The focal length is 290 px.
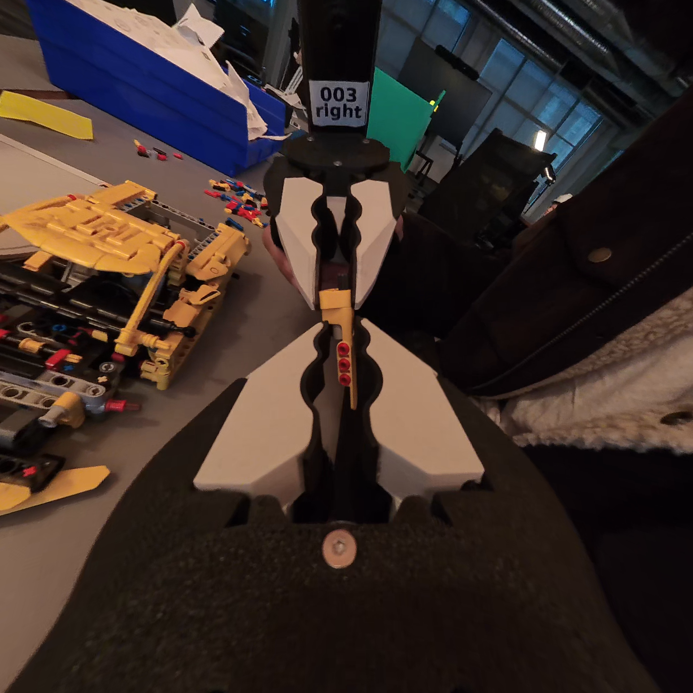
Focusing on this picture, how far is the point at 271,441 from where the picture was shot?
2.87 inches

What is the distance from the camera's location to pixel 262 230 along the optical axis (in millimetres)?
396

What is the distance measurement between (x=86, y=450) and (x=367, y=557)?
176 millimetres

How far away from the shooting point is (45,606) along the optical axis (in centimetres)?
11.4

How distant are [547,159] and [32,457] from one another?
53.12 inches

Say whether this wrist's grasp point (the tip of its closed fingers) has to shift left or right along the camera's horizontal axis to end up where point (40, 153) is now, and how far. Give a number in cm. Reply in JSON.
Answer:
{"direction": "left", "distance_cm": 31.5}

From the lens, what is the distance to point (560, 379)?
0.839 feet

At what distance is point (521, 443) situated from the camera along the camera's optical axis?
0.222m

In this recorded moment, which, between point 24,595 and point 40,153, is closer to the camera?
point 24,595

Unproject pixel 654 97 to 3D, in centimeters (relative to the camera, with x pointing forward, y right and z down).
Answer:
(401.8, 426.2, -343.9)

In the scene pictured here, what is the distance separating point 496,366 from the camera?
0.967ft

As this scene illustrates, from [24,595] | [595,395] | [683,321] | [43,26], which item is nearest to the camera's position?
[24,595]

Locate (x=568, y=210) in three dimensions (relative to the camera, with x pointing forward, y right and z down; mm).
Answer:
(264, 202, -124)

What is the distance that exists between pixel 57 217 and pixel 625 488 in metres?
0.365

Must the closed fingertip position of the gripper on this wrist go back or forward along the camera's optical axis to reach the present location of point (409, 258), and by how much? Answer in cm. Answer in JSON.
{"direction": "forward", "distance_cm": 16.8}

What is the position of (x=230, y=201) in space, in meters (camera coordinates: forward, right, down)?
(0.411, -0.165, -0.205)

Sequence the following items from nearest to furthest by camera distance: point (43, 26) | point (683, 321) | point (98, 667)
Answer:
point (98, 667)
point (683, 321)
point (43, 26)

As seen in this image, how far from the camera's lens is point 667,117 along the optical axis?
0.695 ft

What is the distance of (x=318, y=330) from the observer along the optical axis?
12.0 cm

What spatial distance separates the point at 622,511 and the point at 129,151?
0.610 meters

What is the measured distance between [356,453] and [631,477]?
0.545 feet

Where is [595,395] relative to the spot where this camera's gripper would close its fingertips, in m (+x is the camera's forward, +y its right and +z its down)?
(0.075, 0.195, 0.053)

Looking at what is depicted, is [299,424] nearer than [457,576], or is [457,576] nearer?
[457,576]

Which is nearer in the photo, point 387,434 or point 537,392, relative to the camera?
point 387,434

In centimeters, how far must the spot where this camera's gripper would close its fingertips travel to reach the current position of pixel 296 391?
7.2

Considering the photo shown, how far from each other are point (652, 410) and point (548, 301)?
0.403 feet

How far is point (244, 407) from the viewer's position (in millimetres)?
83
